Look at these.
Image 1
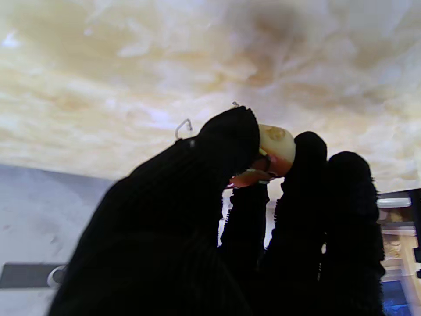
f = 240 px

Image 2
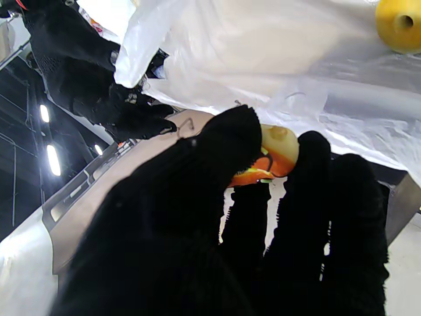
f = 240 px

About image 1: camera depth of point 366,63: 4.5 inches
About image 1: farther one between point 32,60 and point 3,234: point 3,234
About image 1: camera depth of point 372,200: 3.9 inches
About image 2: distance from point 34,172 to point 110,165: 155.1 inches
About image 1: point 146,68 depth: 5.3 inches
